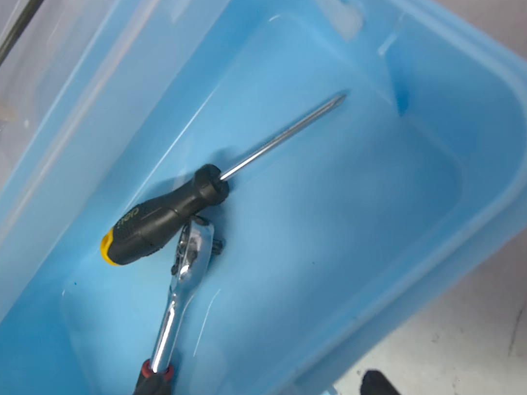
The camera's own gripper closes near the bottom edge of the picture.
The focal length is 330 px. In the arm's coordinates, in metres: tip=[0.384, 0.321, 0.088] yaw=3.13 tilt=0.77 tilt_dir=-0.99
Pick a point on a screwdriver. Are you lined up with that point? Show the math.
Screwdriver: at (163, 216)
Spot straight below the gripper: (332, 340)
Gap right in the picture ≈ -0.089 m
Gap up in the picture ≈ 0.056 m
Picture right, in the arm's axes = (cos(yaw), sin(yaw)) = (cos(3.13), sin(3.13)) = (-1.000, 0.012)
Picture up, in the arm's axes = (-sin(yaw), cos(yaw)) = (-0.012, -1.000)
Move = gap right * picture right + gap up * picture up = -0.089 * (-1.000, 0.012) + 0.056 * (-0.012, -1.000) = (0.088, -0.057) m
Target = tip + move = (0.384, 0.321) + (0.088, -0.057) = (0.472, 0.264) m
Length of the move = sqrt(0.088^2 + (-0.057)^2) = 0.105 m
Lined up (within 0.02 m)? 0.105 >= 0.02, so no
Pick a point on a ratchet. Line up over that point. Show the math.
Ratchet: at (184, 273)
Spot straight below the gripper: (332, 340)
Gap right in the picture ≈ -0.078 m
Gap up in the picture ≈ 0.027 m
Picture right, in the arm's axes = (cos(yaw), sin(yaw)) = (cos(3.13), sin(3.13)) = (-1.000, 0.012)
Picture up, in the arm's axes = (-sin(yaw), cos(yaw)) = (-0.012, -1.000)
Move = gap right * picture right + gap up * picture up = -0.078 * (-1.000, 0.012) + 0.027 * (-0.012, -1.000) = (0.078, -0.028) m
Target = tip + move = (0.384, 0.321) + (0.078, -0.028) = (0.462, 0.293) m
Length of the move = sqrt(0.078^2 + (-0.028)^2) = 0.083 m
Lined up to begin with (within 0.02 m)? 0.083 >= 0.02, so no
